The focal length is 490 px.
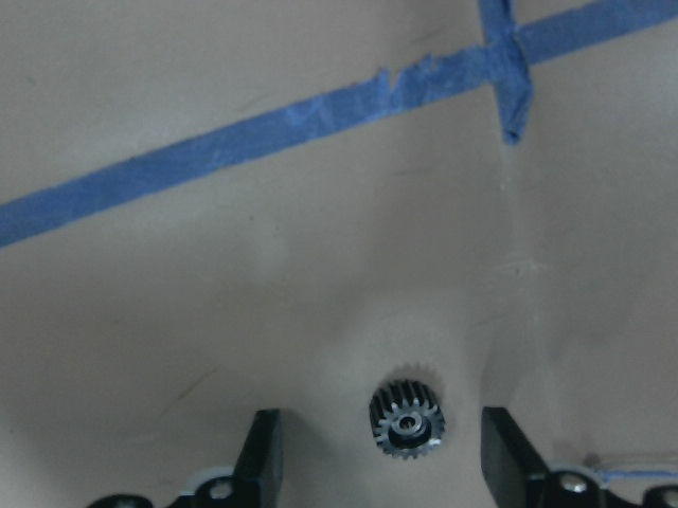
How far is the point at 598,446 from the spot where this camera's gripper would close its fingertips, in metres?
0.07

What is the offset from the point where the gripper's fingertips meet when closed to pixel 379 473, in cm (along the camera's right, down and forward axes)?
(0.0, 1.4, 0.0)

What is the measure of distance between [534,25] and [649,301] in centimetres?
8.9

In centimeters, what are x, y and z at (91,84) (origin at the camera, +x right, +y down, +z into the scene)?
(-5.9, -4.0, 11.5)

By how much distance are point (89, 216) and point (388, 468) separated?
0.12m

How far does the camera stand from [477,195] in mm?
132

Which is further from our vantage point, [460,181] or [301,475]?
[301,475]

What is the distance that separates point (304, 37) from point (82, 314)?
0.308 feet

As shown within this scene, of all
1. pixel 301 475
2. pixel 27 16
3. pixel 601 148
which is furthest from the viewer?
pixel 301 475

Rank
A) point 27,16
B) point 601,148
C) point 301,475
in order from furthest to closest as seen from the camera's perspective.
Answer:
1. point 301,475
2. point 601,148
3. point 27,16

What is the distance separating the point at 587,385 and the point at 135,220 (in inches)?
5.69

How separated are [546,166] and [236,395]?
10.9 centimetres

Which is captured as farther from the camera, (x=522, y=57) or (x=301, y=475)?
(x=301, y=475)

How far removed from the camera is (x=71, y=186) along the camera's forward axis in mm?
122

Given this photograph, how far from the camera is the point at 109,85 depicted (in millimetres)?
115

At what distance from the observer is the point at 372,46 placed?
118mm

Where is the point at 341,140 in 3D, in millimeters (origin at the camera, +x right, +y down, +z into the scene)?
(-1, -29, 124)

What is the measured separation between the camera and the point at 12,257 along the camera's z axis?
12.7 cm

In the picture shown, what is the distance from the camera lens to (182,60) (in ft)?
0.38

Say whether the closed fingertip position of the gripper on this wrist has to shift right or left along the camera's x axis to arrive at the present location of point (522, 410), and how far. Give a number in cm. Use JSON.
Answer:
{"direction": "right", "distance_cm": 4.6}

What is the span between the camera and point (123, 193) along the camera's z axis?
0.12 m

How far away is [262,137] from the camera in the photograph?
0.12 metres

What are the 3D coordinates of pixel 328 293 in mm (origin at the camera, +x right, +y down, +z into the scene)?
(-4, 11, 138)

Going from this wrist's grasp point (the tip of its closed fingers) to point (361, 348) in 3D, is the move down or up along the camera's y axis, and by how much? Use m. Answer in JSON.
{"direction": "up", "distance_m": 0.030}

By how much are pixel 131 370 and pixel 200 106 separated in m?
0.08

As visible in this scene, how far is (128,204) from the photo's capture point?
0.12 meters
